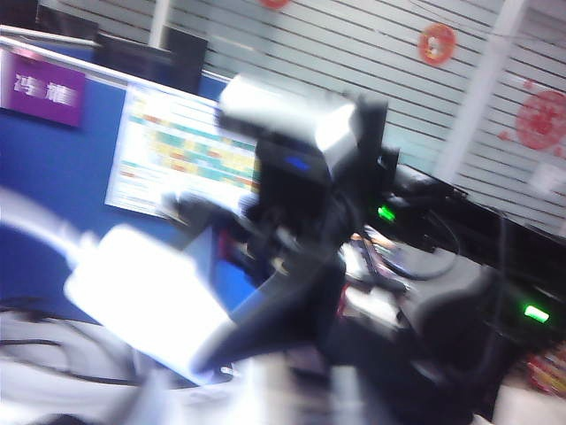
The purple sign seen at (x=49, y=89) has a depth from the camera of 0.57 m.
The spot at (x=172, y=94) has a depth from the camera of 0.59 m.
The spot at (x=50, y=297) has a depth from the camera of 0.67 m.
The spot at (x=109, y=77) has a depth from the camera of 0.57 m.
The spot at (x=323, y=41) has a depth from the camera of 1.49 m.
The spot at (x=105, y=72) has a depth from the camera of 0.57 m.
